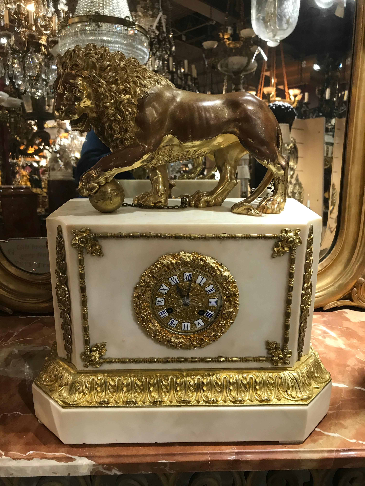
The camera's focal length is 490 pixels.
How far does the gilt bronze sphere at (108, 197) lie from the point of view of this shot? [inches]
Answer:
33.7 in
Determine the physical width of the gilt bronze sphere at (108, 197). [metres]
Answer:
0.060 m
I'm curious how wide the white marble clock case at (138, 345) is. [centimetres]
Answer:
44.4 cm
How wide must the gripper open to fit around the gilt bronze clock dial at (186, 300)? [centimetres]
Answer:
17.8 cm
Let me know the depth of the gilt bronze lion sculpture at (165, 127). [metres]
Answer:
0.860 m
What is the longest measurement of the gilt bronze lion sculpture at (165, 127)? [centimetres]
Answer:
42.8 cm
